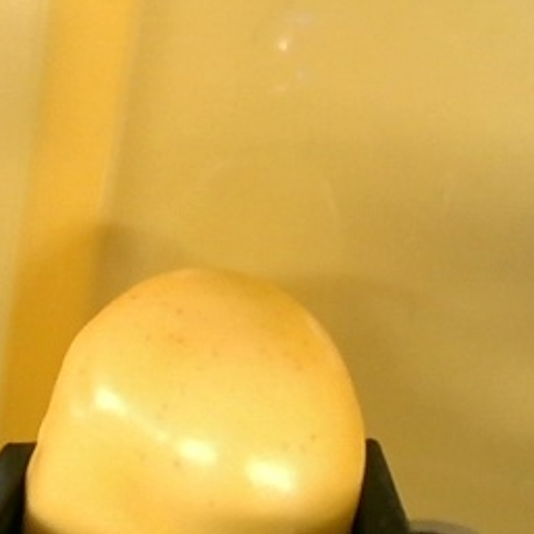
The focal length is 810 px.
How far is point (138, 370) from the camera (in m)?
0.121
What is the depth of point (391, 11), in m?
0.166
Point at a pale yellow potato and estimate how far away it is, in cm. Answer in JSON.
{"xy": [198, 462], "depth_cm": 11.4}
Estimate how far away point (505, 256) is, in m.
0.177
